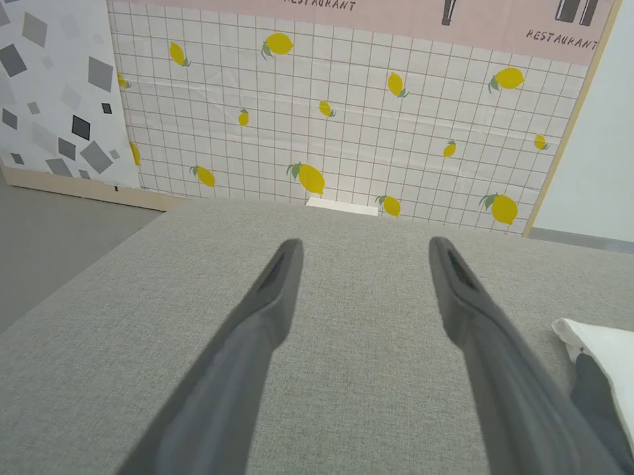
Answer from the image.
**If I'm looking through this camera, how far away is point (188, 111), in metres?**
about 0.984m

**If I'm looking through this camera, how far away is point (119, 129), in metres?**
about 1.058m

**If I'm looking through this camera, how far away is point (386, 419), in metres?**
about 0.219m

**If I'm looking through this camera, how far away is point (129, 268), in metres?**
about 0.359m

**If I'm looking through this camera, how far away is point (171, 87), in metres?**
about 0.956m

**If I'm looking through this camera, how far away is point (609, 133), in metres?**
about 0.901m

